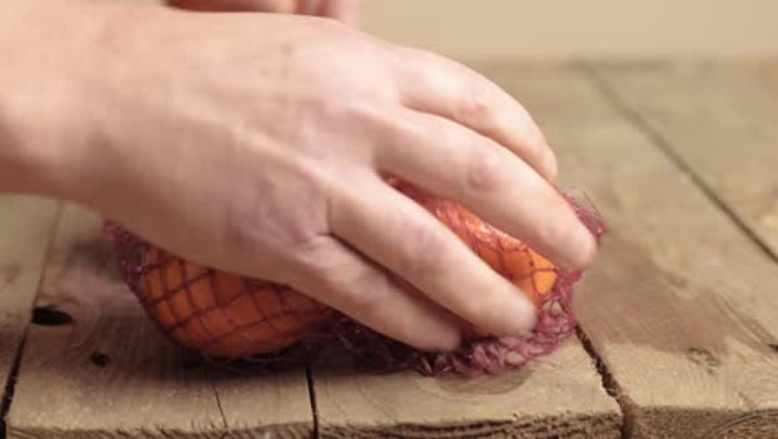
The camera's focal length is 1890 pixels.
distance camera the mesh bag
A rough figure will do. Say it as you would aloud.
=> twenty-six inches
